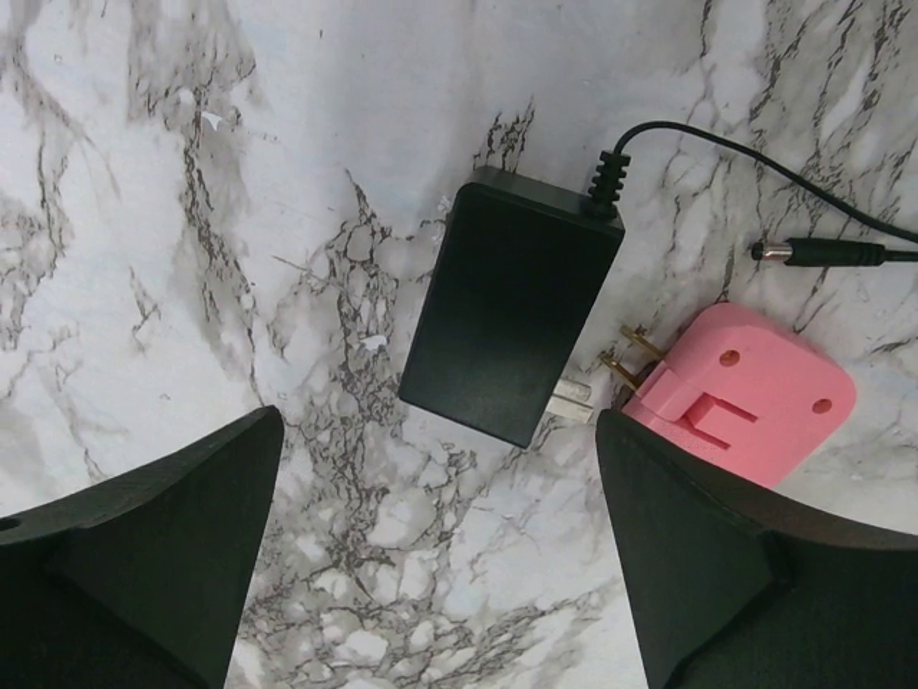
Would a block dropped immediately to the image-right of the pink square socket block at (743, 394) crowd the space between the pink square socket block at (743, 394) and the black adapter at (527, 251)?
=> no
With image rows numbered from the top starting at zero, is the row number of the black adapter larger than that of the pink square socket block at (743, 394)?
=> no
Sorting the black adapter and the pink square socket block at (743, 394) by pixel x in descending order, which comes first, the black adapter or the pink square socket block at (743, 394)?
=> the pink square socket block
